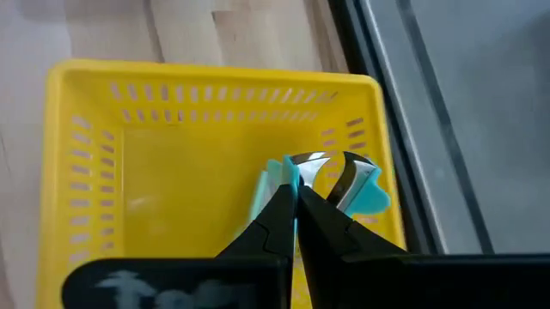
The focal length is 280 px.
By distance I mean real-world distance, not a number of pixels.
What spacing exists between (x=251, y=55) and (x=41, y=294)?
16.8 centimetres

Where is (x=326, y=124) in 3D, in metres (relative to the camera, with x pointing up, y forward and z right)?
(0.018, 0.182, 0.034)

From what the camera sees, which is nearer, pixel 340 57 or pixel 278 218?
pixel 278 218

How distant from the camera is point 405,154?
20.1cm

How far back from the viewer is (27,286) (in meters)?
0.137

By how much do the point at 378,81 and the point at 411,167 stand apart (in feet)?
0.224

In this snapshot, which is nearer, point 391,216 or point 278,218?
point 278,218

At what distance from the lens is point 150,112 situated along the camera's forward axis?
0.486ft

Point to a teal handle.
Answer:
(273, 184)

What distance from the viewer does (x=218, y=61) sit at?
0.188 metres

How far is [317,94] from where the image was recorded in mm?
156

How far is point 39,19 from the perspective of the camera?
0.525ft

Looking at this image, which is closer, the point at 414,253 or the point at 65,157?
the point at 65,157

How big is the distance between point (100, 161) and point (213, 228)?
70mm

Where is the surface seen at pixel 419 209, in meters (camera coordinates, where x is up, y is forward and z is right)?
(-0.040, 0.194, 0.103)

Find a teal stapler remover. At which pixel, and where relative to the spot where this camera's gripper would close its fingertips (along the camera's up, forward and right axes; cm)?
(365, 189), offset (0.3, 1.0, 2.9)

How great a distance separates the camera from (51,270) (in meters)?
0.096

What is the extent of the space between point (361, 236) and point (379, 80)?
0.171 meters

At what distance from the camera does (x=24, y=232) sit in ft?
0.460
